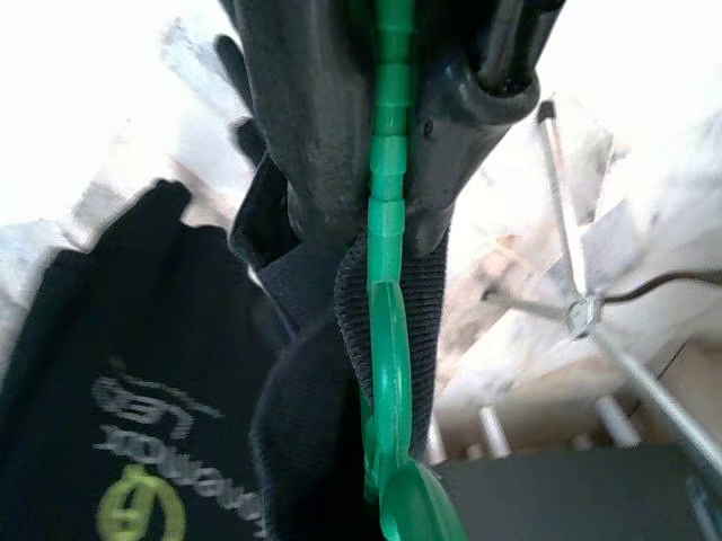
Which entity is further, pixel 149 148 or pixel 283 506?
pixel 149 148

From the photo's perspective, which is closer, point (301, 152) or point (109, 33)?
point (301, 152)

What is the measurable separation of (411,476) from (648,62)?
0.94m

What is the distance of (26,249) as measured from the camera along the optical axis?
860 millimetres

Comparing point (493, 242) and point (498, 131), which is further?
point (493, 242)

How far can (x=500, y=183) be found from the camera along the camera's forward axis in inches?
34.99

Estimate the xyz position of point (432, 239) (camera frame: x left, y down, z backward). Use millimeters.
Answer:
(-13, -6, -80)

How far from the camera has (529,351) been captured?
120.3 centimetres

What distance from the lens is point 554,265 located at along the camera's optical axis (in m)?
1.03

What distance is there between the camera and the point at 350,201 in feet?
0.23

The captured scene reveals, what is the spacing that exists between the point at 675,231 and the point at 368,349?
1164 millimetres

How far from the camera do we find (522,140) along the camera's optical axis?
32.87 inches

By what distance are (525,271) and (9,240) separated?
1069mm

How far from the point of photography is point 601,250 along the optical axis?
1019 mm

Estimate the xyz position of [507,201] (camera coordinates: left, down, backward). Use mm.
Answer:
(-296, -152, -915)

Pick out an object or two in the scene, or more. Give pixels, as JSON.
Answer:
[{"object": "green hanger", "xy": [386, 339]}]

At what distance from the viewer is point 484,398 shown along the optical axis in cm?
131.2

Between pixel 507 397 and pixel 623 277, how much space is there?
0.48 metres
